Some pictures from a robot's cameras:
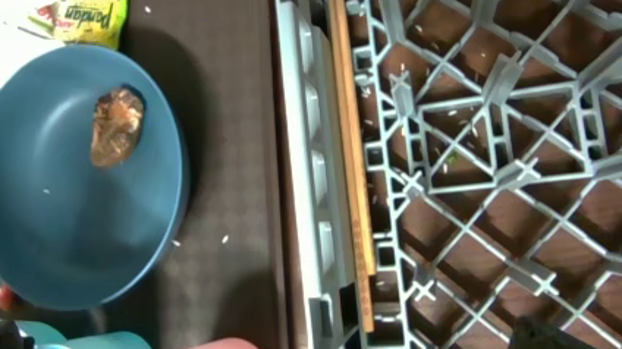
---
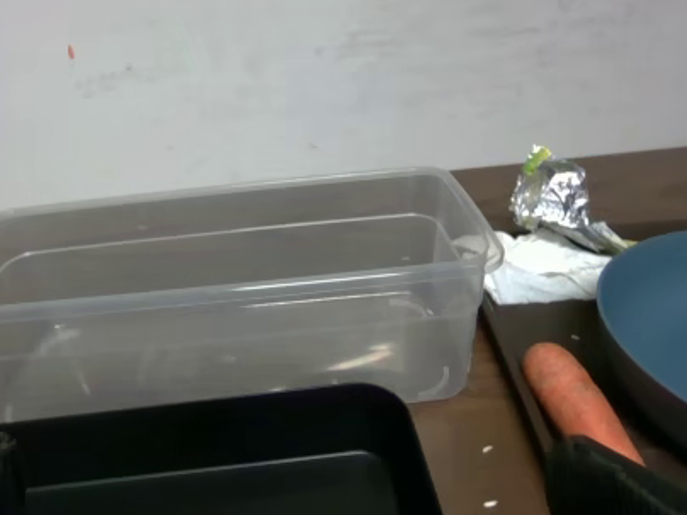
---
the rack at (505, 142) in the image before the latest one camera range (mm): 306
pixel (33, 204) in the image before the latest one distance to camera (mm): 398
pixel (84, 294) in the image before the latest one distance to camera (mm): 350
